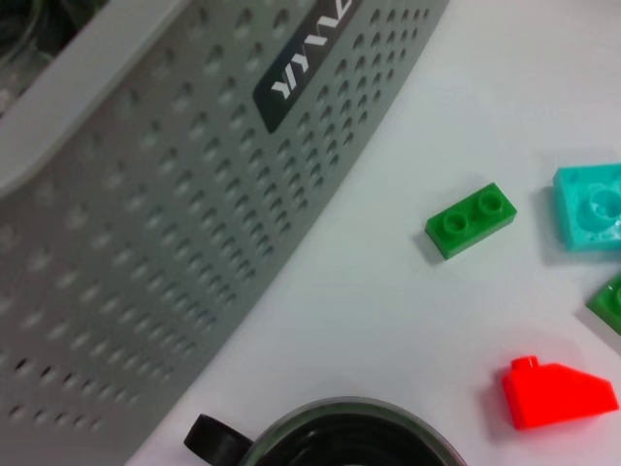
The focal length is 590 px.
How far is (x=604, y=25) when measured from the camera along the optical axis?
0.26 meters

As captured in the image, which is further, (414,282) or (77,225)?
(414,282)

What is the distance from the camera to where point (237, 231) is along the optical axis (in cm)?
17.3

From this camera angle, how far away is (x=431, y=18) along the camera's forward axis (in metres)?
0.24

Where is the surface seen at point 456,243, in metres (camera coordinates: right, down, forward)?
(0.058, 0.003, 0.227)

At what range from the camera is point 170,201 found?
0.14m

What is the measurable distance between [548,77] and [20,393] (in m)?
0.23

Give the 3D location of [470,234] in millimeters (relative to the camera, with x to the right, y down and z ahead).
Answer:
(64, -1, 227)

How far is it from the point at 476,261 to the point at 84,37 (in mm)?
177

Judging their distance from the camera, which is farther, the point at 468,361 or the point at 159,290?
the point at 468,361

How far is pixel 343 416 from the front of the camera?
187 mm

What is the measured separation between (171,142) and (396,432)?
11.6 cm

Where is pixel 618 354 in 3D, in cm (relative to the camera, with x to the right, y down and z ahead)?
(11.4, 4.3, 21.6)

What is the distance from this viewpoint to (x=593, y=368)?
215 millimetres

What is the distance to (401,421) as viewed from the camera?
18.6cm

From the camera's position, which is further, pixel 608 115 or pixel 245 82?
pixel 608 115

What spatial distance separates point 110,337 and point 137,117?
6.1 centimetres

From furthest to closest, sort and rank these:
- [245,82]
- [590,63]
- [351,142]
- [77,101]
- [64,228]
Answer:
[590,63]
[351,142]
[245,82]
[64,228]
[77,101]

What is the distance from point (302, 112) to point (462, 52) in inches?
5.03

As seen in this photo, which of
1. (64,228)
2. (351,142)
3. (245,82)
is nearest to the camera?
(64,228)

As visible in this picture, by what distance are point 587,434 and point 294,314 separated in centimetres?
11.2

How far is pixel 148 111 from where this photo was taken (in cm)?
11.3

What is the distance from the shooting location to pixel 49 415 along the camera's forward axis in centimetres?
14.3
